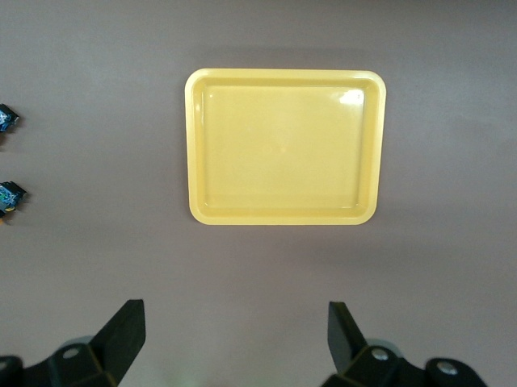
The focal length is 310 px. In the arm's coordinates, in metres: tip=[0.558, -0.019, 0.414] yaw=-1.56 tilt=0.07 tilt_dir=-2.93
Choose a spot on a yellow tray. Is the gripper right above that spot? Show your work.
Yellow tray: pixel (284, 143)
Spot straight below the gripper: (248, 185)
Gap right in the image ≈ 0.065 m
Gap up in the image ≈ 0.075 m
Image right, in the arm's axes = (cos(yaw), sin(yaw)) = (cos(-1.56), sin(-1.56)) = (0.011, -1.000)
Image up, in the arm's axes = (-sin(yaw), cos(yaw)) = (1.000, 0.011)
Move = gap right × image right + gap up × image up = 0.065 × (0.011, -1.000) + 0.075 × (1.000, 0.011) = (0.076, -0.064) m
New position = tip + move = (0.558, -0.019) + (0.076, -0.064) = (0.634, -0.083) m
Length of the move = √(0.076² + (-0.064)²) = 0.099 m
Lined up (within 0.02 m)? 0.099 ≥ 0.02, so no
